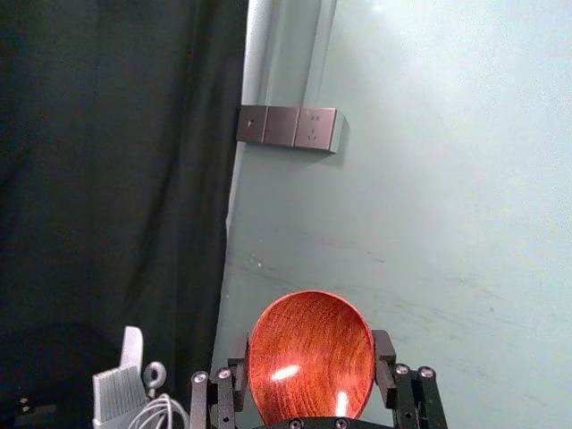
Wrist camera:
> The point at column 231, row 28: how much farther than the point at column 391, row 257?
135 millimetres
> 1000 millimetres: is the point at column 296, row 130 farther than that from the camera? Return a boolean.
false
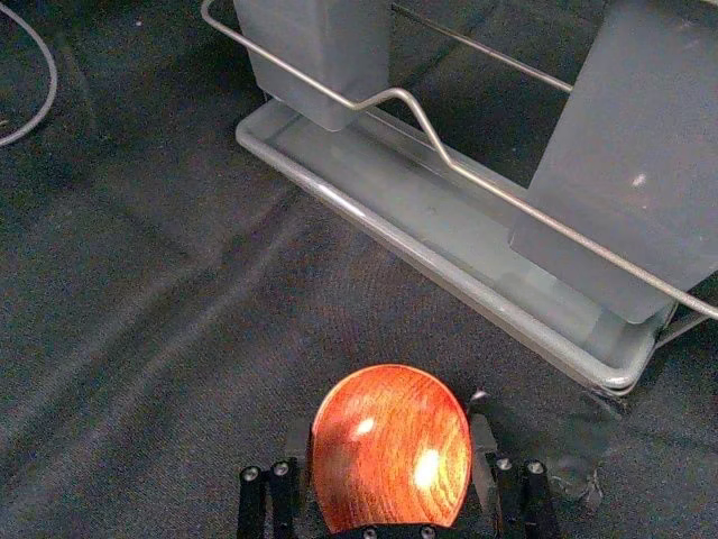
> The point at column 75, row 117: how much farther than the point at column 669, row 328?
103 millimetres
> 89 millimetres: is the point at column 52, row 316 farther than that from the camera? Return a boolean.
true
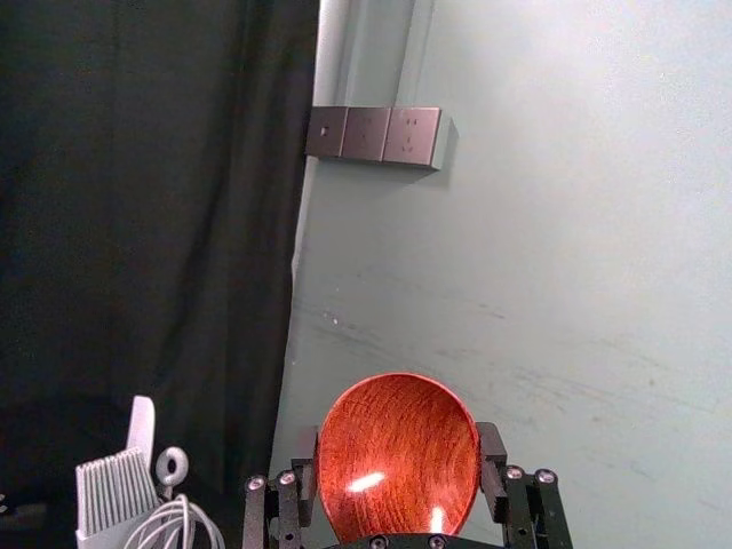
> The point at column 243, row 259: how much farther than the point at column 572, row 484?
230 millimetres
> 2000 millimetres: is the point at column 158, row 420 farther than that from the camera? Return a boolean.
false
